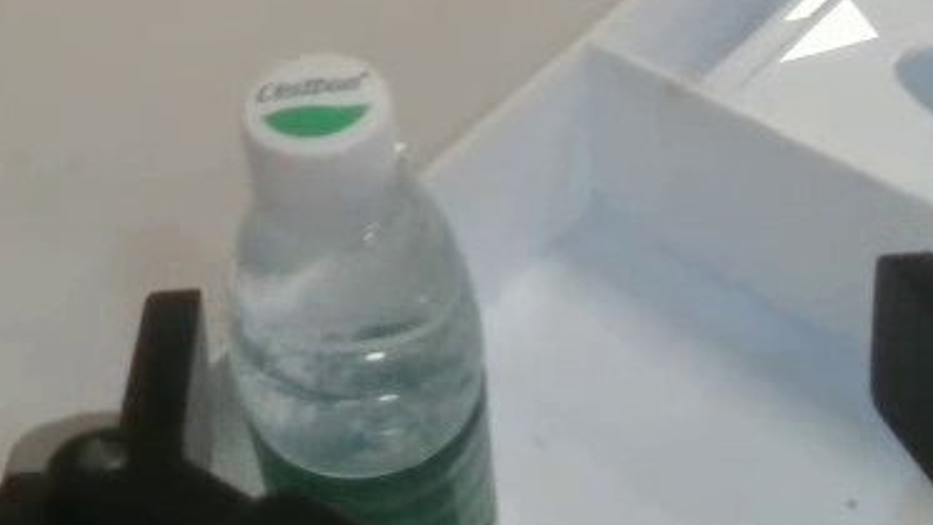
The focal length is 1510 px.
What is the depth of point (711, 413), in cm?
44.9
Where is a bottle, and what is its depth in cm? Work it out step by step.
Position in the image: (356, 326)
Edges: (232, 328), (477, 309)
Apparent size = sqrt((477 - 232)^2 + (328 - 309)^2) = 246 px
Actual size ≈ 5.5 cm
Depth = focal length * actual size / apparent size = 1510 * 5.5 / 246 = 33.8 cm
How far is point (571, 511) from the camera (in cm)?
43.0
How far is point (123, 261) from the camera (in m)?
0.529
